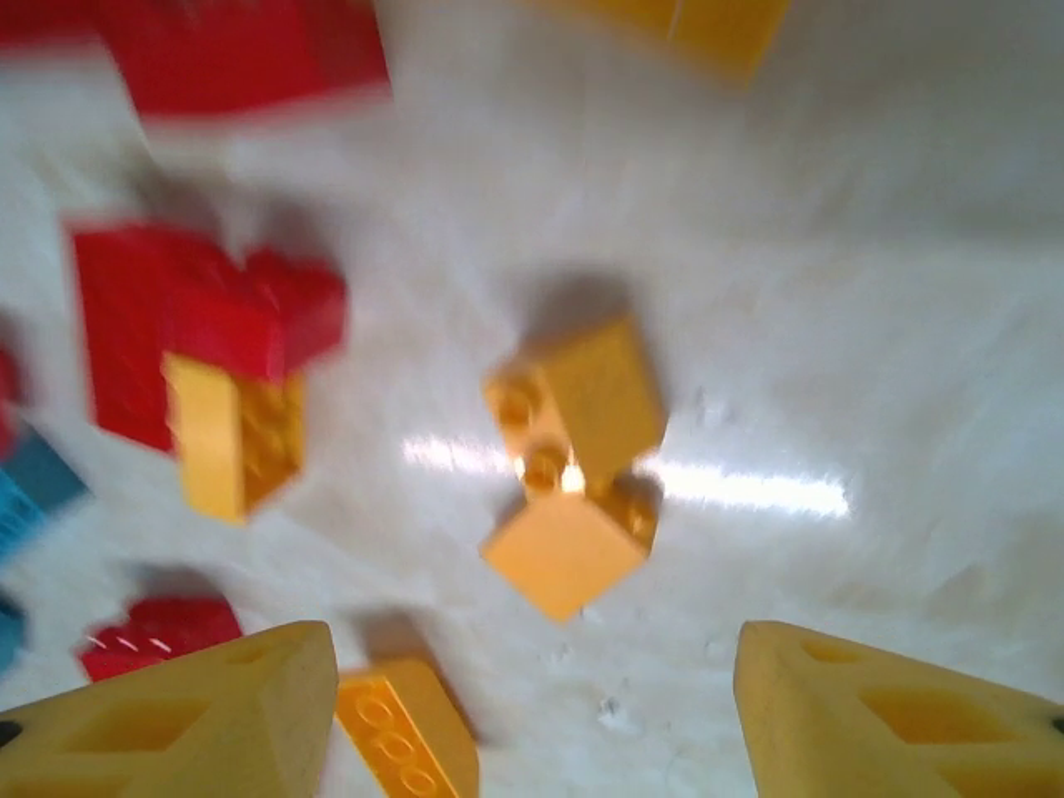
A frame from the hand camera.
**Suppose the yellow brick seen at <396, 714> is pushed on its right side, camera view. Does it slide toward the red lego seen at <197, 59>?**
Yes.

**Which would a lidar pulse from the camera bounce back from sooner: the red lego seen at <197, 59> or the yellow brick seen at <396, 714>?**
The red lego.

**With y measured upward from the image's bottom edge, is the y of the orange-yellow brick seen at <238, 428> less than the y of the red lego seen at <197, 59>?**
Yes.

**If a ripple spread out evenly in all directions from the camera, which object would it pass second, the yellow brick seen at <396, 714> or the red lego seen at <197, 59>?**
The yellow brick.

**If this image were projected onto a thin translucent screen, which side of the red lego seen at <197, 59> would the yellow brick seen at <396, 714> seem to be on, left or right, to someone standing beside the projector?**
Right.

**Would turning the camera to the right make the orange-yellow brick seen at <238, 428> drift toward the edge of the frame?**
Yes.

